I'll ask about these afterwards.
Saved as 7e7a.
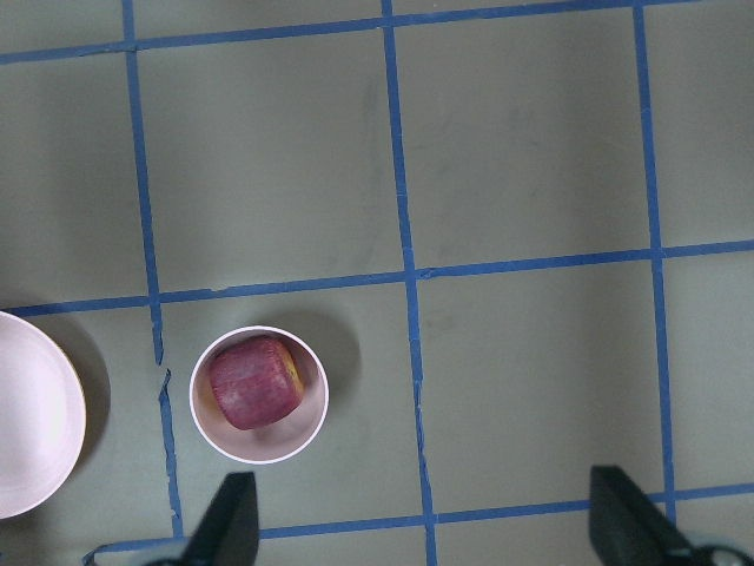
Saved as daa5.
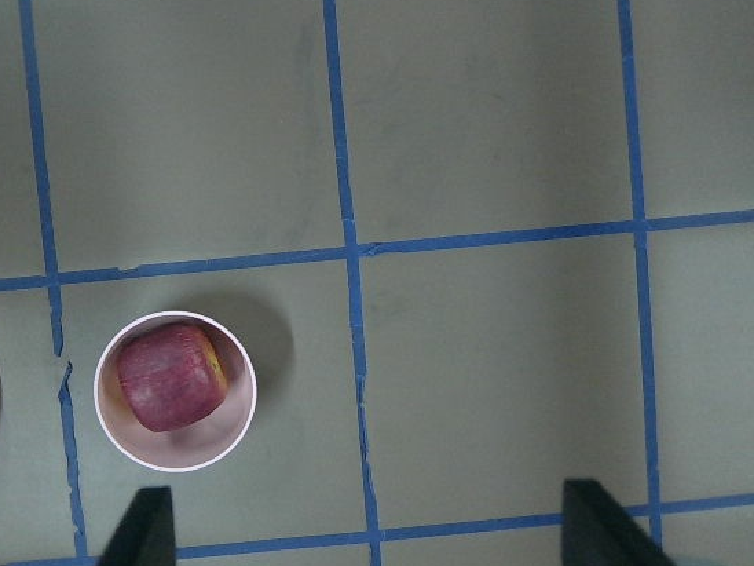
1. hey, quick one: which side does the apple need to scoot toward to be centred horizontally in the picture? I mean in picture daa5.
Right
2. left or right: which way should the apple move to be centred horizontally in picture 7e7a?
Right
